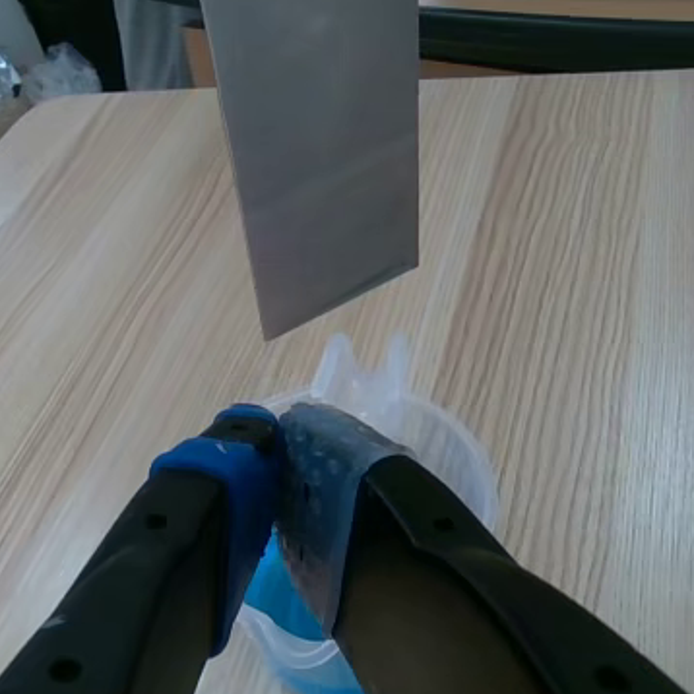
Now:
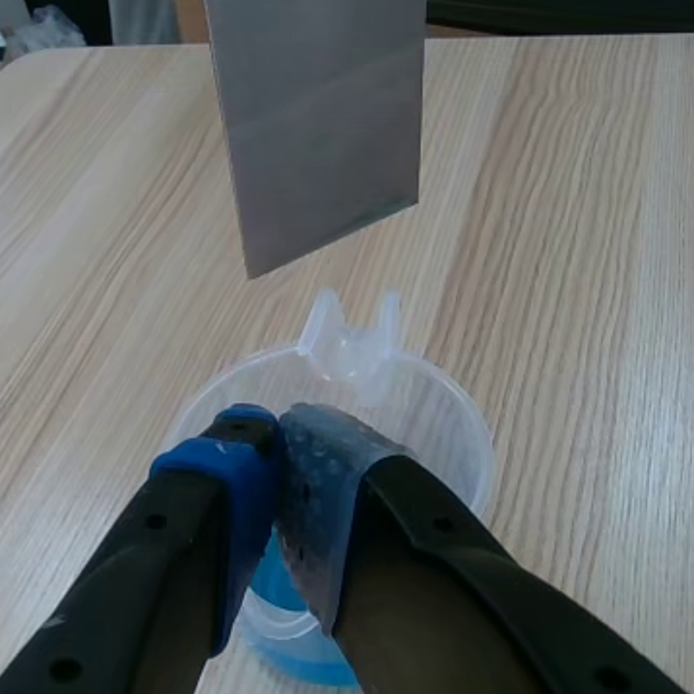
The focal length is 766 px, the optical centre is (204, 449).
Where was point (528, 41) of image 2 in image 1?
[528, 80]
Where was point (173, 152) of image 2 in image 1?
[188, 194]
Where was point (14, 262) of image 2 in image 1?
[38, 304]
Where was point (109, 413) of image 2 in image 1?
[133, 450]
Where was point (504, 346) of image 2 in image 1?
[511, 378]
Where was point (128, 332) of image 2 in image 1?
[149, 370]
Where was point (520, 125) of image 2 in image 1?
[522, 162]
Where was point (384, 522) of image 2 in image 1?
on the gripper
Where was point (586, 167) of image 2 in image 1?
[586, 202]
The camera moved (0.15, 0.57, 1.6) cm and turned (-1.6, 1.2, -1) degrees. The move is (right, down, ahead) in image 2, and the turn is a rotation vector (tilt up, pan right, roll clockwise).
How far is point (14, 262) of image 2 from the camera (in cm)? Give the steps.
In image 1: (38, 304)
Lens distortion: small
Without the rotation = (38, 304) rotated by (1.6, -1.2, 1) degrees = (23, 278)
Parallax in y = 278 - 262 = 16 px
Pixels from centre = 278 - 449 = -171 px
Depth = (focal length × move down - pixels from centre × move ahead) / parallax = (766 × 0.57 - (-171) × 1.6) / 16 = (436.62 - (-273.6)) / 16 = 710.22 / 16 = 44.4 cm
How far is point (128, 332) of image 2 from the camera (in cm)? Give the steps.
In image 1: (149, 370)
Lens distortion: small
Without the rotation = (149, 370) rotated by (1.6, -1.2, 1) degrees = (134, 347)
Parallax in y = 347 - 332 = 15 px
Pixels from centre = 347 - 449 = -102 px
Depth = (focal length × move down - pixels from centre × move ahead) / parallax = (766 × 0.57 - (-102) × 1.6) / 15 = (436.62 - (-163.2)) / 15 = 599.82 / 15 = 40.0 cm
